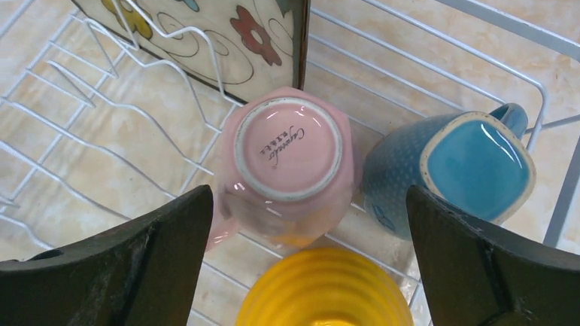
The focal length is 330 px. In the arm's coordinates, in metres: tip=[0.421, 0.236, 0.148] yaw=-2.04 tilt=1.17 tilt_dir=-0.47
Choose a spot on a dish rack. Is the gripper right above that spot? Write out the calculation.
Dish rack: at (71, 85)
Going straight down, the gripper lands at: (310, 192)
Error right in the image ≈ -0.218 m
Error up in the image ≈ 0.115 m
Image right, in the arm's axes = (cos(yaw), sin(yaw)) = (cos(-2.04), sin(-2.04)) = (-0.452, -0.892)
Image up, in the arm's axes = (-sin(yaw), cos(yaw)) = (0.892, -0.452)
Move = error right · image right + error up · image up = -0.218 · (-0.452, -0.892) + 0.115 · (0.892, -0.452) = (0.201, 0.142) m
Target = tip + move = (0.421, 0.236) + (0.201, 0.142) = (0.622, 0.378) m
Distance to move = √(0.201² + 0.142²) = 0.246 m
Lined up (within 0.02 m)? 0.246 ≥ 0.02, so no
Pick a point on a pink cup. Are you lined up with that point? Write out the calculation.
Pink cup: at (289, 159)
Going straight down, the gripper lands at: (310, 192)
Error right in the image ≈ -0.009 m
Error up in the image ≈ 0.012 m
Image right, in the arm's axes = (cos(yaw), sin(yaw)) = (cos(-2.04), sin(-2.04)) = (-0.452, -0.892)
Image up, in the arm's axes = (-sin(yaw), cos(yaw)) = (0.892, -0.452)
Move = error right · image right + error up · image up = -0.009 · (-0.452, -0.892) + 0.012 · (0.892, -0.452) = (0.015, 0.003) m
Target = tip + move = (0.421, 0.236) + (0.015, 0.003) = (0.436, 0.239) m
Distance to move = √(0.015² + 0.003²) = 0.015 m
Lined up (within 0.02 m)? 0.015 < 0.02, so yes
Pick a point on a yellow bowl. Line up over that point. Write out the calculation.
Yellow bowl: at (324, 287)
Going straight down, the gripper lands at: (310, 192)
Error right in the image ≈ 0.009 m
Error up in the image ≈ -0.048 m
Image right, in the arm's axes = (cos(yaw), sin(yaw)) = (cos(-2.04), sin(-2.04)) = (-0.452, -0.892)
Image up, in the arm's axes = (-sin(yaw), cos(yaw)) = (0.892, -0.452)
Move = error right · image right + error up · image up = 0.009 · (-0.452, -0.892) + (-0.048) · (0.892, -0.452) = (-0.047, 0.014) m
Target = tip + move = (0.421, 0.236) + (-0.047, 0.014) = (0.374, 0.250) m
Distance to move = √((-0.047)² + 0.014²) = 0.049 m
Lined up already (within 0.02 m)? 0.049 ≥ 0.02, so no
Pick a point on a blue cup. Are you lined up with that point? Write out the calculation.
Blue cup: at (457, 154)
Going straight down, the gripper lands at: (310, 192)
Error right in the image ≈ 0.069 m
Error up in the image ≈ 0.017 m
Image right, in the arm's axes = (cos(yaw), sin(yaw)) = (cos(-2.04), sin(-2.04)) = (-0.452, -0.892)
Image up, in the arm's axes = (-sin(yaw), cos(yaw)) = (0.892, -0.452)
Move = error right · image right + error up · image up = 0.069 · (-0.452, -0.892) + 0.017 · (0.892, -0.452) = (-0.016, -0.069) m
Target = tip + move = (0.421, 0.236) + (-0.016, -0.069) = (0.405, 0.167) m
Distance to move = √((-0.016)² + (-0.069)²) = 0.071 m
Lined up (within 0.02 m)? 0.071 ≥ 0.02, so no
